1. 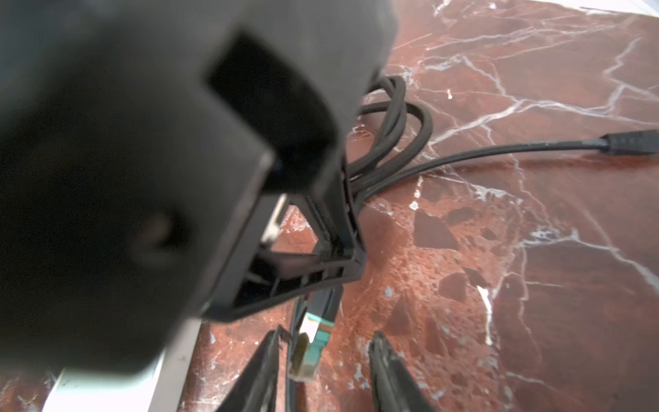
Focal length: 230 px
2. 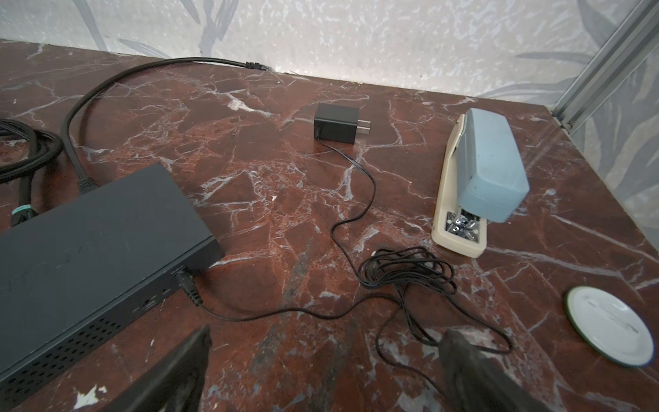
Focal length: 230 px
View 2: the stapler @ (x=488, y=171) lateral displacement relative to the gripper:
Right by 11.6cm.
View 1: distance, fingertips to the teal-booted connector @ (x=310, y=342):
0.5cm.
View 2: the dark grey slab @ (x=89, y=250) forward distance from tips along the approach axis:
6.7cm.
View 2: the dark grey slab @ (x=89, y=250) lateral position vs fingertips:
Left by 15.3cm.
